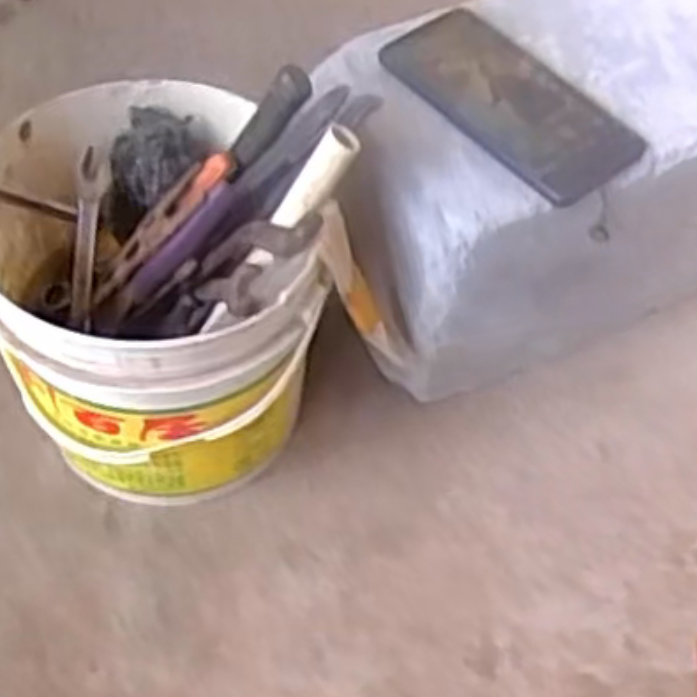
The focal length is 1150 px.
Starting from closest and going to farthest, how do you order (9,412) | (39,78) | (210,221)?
(210,221) < (9,412) < (39,78)

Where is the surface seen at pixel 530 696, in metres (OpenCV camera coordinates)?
(0.108, 0.206, 0.681)

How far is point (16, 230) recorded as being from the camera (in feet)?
2.228

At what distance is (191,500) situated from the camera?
0.730 m

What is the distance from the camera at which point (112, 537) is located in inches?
28.16

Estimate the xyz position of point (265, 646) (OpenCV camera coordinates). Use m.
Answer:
(-0.050, 0.180, 0.688)

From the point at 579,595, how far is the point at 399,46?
36.3cm

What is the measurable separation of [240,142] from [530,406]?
0.276 meters

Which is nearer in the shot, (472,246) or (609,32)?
(472,246)

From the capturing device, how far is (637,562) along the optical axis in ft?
2.407

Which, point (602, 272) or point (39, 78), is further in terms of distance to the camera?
point (39, 78)

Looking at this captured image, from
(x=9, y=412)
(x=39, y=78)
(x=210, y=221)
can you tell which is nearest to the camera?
(x=210, y=221)

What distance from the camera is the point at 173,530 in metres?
0.722

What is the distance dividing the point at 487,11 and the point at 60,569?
45.7 cm

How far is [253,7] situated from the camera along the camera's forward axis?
1.029 meters

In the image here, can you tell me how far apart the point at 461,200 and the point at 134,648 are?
0.328m

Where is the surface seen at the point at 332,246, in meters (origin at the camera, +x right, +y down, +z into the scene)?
(-0.009, -0.056, 0.628)

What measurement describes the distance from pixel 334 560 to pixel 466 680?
108 mm

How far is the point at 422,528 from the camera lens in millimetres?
733

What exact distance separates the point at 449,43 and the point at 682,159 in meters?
0.162

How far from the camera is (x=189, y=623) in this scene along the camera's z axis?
27.22 inches

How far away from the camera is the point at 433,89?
71.5 centimetres

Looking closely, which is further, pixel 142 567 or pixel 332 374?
pixel 332 374
